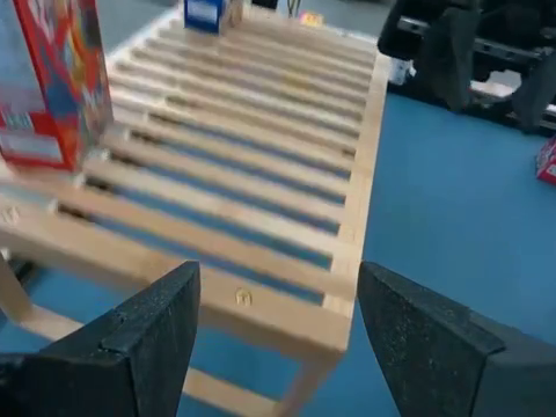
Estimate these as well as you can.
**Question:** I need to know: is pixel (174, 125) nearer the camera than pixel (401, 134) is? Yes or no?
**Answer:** Yes.

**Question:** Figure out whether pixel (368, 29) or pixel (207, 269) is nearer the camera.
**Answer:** pixel (207, 269)

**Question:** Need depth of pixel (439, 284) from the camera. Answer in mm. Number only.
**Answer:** 438

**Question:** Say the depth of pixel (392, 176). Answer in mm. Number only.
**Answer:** 558

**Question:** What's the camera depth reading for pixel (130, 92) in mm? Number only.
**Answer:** 297

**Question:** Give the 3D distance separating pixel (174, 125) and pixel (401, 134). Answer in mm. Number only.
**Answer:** 458

